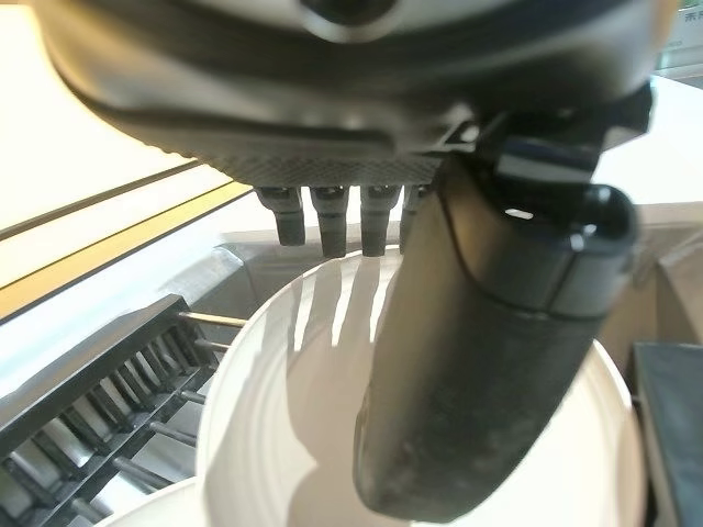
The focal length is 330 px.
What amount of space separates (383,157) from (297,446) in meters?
0.148

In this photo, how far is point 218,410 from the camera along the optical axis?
15.3 centimetres

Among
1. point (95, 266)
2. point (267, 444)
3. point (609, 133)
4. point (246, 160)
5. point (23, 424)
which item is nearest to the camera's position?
point (609, 133)

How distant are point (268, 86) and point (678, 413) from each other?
0.487ft

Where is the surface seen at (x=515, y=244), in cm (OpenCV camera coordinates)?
(2.2, -0.5, 4.9)

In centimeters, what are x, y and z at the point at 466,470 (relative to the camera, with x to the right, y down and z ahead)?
(2.2, 4.3, 7.5)

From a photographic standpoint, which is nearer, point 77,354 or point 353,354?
point 353,354

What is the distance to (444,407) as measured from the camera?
0.067m

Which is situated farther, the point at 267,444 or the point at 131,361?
the point at 131,361

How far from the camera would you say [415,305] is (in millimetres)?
63

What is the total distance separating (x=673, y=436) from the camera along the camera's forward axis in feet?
0.336

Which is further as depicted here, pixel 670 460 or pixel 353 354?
pixel 353 354

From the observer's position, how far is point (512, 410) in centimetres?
6.4

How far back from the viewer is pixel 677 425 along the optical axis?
0.105 meters

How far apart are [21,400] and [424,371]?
13.03 inches

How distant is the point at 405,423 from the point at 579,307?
0.141 ft

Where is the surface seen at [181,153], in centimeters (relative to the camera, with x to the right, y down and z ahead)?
(-3.8, -2.5, 6.9)

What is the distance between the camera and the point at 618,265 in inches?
1.97

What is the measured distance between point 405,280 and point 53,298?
424 mm

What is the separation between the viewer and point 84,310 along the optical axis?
0.303 meters

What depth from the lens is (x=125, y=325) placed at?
0.313 m

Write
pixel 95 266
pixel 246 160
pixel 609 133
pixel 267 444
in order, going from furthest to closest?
pixel 95 266
pixel 267 444
pixel 246 160
pixel 609 133

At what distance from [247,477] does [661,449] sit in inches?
5.99
